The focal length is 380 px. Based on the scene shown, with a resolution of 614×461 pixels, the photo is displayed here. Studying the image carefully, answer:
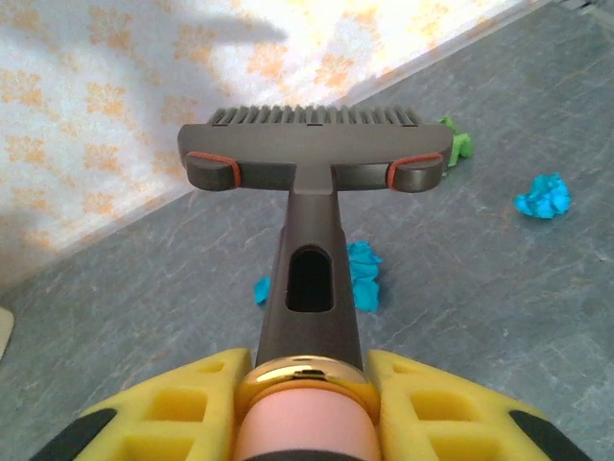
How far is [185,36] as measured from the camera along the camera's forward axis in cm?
46.0

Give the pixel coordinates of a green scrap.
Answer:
(460, 144)

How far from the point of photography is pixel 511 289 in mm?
304

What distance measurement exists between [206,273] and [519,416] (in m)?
0.43

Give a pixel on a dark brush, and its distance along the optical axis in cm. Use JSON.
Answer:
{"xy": [317, 155], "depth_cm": 17.4}

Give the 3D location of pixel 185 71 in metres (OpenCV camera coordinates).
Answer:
(-0.165, -0.205, 0.491)

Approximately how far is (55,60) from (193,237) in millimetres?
271

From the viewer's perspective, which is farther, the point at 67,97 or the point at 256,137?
the point at 67,97

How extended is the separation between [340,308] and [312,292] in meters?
0.01

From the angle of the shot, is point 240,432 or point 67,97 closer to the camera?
point 240,432

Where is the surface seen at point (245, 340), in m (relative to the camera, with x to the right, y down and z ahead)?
(-0.068, 0.116, 0.385)

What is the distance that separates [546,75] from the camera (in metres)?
0.41

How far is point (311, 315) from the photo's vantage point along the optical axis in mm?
87

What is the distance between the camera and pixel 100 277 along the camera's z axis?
55.6 centimetres

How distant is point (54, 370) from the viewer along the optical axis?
1.591 ft

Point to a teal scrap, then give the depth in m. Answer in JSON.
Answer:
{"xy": [364, 274], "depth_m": 0.341}

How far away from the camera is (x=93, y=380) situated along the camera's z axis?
1.458ft

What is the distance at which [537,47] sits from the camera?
0.44 m

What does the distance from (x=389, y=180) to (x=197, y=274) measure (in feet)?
1.18

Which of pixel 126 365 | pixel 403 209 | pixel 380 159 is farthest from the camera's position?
pixel 126 365
